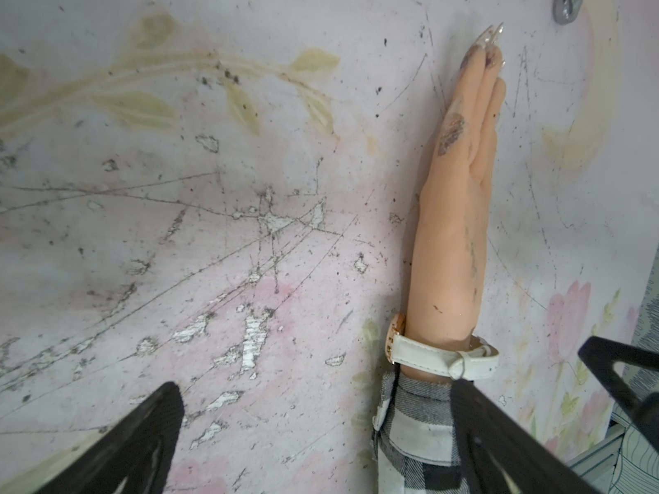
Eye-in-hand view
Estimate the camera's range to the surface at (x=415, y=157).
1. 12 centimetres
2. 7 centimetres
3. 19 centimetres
3
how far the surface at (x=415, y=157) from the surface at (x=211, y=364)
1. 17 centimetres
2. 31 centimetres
1
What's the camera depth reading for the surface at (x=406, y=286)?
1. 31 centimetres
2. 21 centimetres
2
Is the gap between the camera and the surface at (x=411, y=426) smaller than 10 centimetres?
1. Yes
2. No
2
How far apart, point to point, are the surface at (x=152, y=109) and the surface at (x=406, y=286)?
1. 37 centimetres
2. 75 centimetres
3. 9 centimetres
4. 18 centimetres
4
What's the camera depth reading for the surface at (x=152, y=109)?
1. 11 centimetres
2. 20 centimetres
1
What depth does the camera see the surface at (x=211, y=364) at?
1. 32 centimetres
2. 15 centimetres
2
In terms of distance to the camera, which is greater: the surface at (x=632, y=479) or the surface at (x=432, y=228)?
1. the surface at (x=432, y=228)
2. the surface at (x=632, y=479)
2
